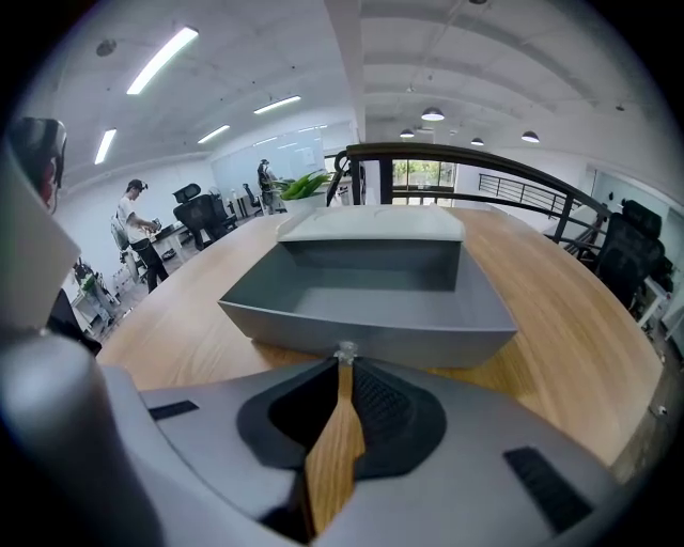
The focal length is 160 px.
(1) Out of the point at (378,227) and the point at (328,161), which is closer in? Return JSON.
Solution: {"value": "point at (378,227)"}
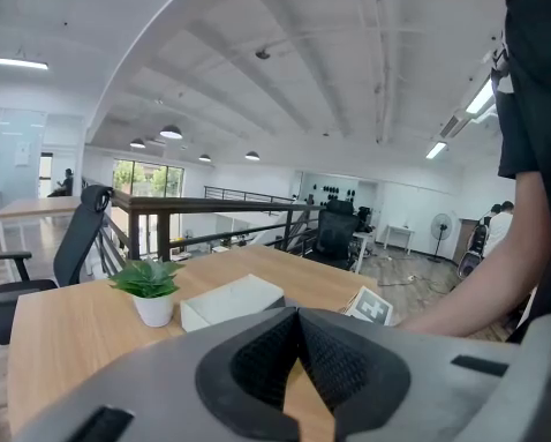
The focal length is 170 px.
(2) Out of the white pot at (153,309) and the point at (390,278), which is closer in? Return JSON.
Solution: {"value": "white pot at (153,309)"}
